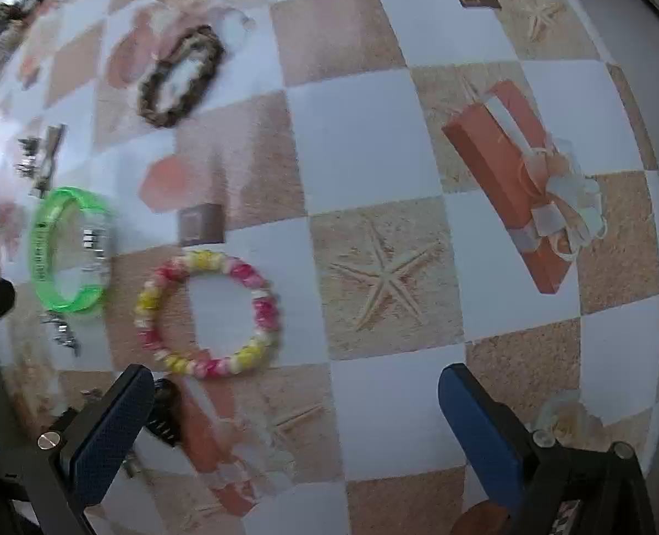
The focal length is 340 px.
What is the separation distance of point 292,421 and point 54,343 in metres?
0.172

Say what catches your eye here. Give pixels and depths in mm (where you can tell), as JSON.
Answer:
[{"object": "bead bracelet", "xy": [207, 313]}, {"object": "bench", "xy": [415, 144], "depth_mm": 145}]

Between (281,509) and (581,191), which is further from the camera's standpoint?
(281,509)

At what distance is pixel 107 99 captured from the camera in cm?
16.4

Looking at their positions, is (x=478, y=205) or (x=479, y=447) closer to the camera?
(x=479, y=447)

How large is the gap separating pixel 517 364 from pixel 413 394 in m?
0.053

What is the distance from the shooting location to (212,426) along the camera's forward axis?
6.16 inches

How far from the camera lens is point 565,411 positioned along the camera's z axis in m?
0.133

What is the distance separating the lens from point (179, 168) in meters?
0.158

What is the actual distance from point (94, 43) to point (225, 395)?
0.268 metres

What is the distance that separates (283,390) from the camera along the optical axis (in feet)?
0.499

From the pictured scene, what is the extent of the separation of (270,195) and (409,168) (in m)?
0.065

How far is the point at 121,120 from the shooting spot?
0.534ft

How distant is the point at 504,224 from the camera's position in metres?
0.140

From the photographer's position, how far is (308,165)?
0.495ft

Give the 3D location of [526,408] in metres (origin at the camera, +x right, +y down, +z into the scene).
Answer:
(0.099, 0.069, 0.137)

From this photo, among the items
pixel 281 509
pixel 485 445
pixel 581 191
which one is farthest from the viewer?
pixel 281 509

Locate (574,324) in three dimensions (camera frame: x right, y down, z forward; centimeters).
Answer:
(12.2, 2.7, 13.4)
